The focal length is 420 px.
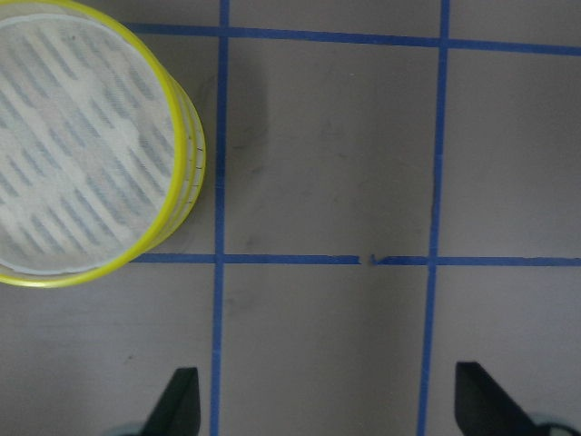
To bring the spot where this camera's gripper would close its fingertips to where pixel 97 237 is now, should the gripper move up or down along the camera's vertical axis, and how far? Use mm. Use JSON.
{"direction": "up", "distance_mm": 41}

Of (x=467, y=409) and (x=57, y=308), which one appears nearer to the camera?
(x=467, y=409)

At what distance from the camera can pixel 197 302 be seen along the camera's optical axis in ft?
1.496

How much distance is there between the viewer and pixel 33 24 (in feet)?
1.103

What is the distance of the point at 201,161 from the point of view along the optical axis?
1.358ft

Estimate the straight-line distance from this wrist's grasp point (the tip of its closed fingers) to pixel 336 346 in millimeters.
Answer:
327

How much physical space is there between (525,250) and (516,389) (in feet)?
0.547

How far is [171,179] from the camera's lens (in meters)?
0.323

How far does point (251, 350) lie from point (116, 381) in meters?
0.150

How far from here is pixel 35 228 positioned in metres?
0.352

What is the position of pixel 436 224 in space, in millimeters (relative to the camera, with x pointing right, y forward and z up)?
(157, 471, -11)

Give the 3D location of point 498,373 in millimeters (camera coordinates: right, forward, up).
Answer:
(239, 492, -187)

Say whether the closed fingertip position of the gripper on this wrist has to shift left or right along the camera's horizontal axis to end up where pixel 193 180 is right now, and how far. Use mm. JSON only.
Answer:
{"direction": "left", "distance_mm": 105}

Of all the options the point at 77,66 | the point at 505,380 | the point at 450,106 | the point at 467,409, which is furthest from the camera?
the point at 505,380

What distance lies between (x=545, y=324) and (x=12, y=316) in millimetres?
596

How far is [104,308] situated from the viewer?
448 millimetres

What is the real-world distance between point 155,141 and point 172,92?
2.08 inches

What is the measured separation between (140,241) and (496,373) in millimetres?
427

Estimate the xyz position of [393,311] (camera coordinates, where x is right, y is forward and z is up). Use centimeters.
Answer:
(11.0, 47.5, -10.9)

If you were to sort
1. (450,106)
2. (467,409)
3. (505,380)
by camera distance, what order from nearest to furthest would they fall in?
1. (467,409)
2. (450,106)
3. (505,380)

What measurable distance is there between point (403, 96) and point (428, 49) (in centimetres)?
5.8

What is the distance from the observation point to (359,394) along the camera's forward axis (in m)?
0.480

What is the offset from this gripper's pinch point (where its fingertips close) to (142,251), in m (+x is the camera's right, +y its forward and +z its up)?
(-0.131, 0.168, 0.032)

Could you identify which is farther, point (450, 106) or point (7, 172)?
point (450, 106)

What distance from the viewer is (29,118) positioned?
34.5 cm

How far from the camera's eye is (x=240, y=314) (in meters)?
0.461

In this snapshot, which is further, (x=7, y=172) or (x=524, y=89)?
(x=524, y=89)
